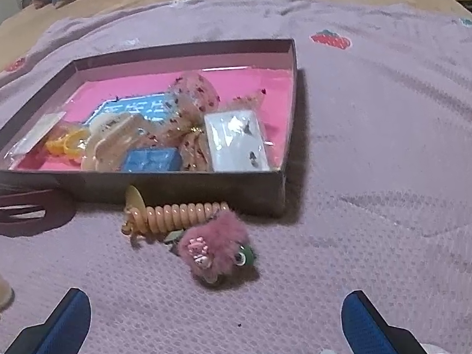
Would shoving the small blue box located at (141, 159) rightward bring it closer to the middle of the picture?
[A] yes
[B] no
A
Which side of centre, right or left, is the only one the small blue box located at (141, 159) is absent from?
[A] right
[B] left
A
